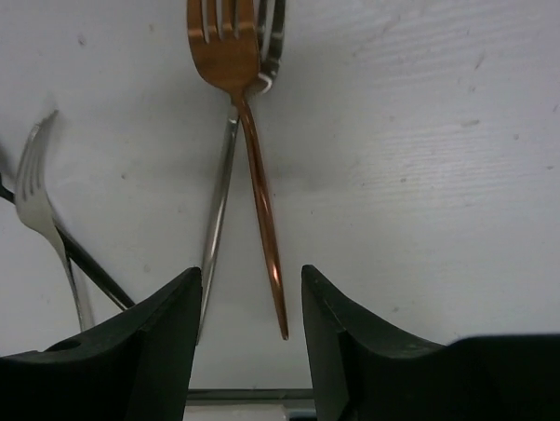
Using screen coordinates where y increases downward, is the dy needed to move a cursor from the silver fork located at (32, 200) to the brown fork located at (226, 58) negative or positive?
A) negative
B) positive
A)
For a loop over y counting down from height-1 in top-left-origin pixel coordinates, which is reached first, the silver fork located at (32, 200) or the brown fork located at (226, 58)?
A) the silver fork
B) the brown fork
A)
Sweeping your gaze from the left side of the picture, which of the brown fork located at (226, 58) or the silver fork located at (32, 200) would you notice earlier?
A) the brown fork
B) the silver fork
B)
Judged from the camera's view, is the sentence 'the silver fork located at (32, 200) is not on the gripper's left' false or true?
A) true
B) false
B)
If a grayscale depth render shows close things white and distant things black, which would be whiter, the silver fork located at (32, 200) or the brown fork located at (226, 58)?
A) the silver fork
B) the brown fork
B)
